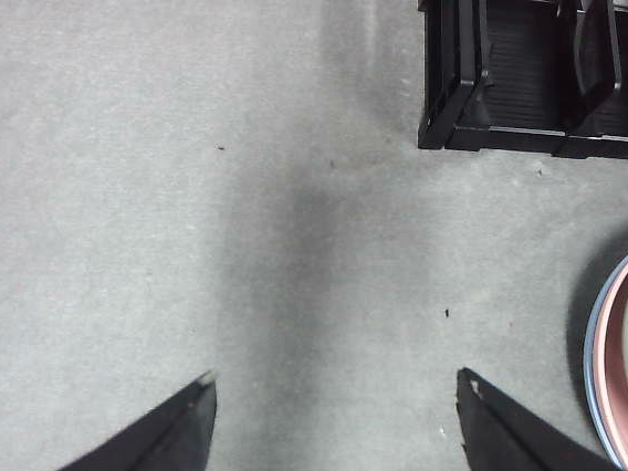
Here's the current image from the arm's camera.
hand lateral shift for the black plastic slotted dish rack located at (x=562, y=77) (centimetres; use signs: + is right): 16.0
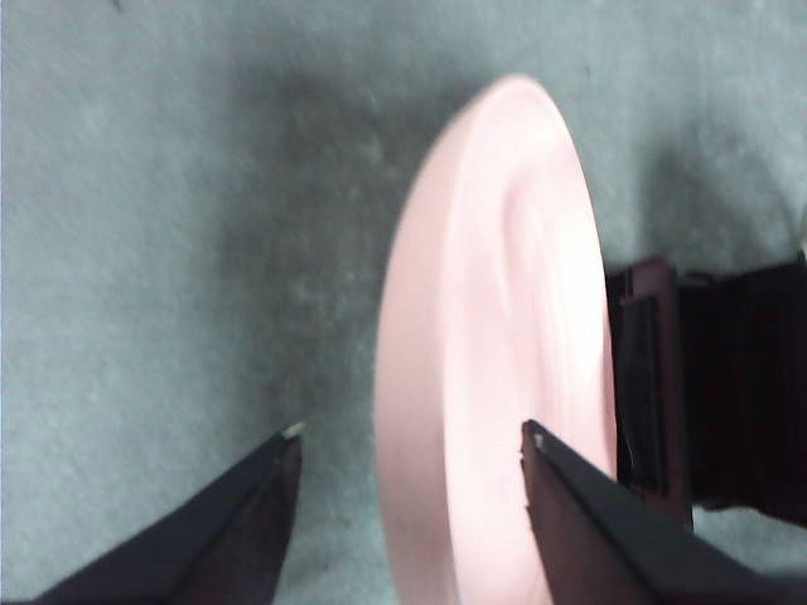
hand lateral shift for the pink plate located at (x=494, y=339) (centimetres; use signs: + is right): 3.1
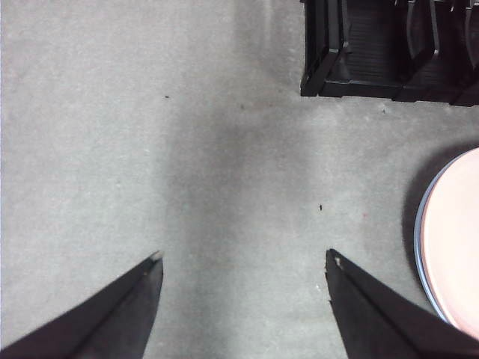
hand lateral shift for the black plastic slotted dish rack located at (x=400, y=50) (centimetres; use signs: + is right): 16.1
